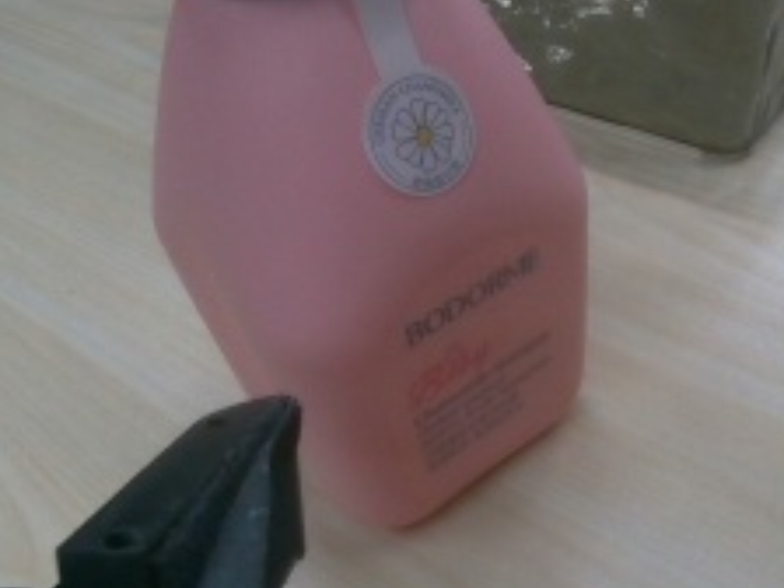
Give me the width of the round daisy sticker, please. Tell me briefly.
17mm

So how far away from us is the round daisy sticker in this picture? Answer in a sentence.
The round daisy sticker sits about 112mm away.

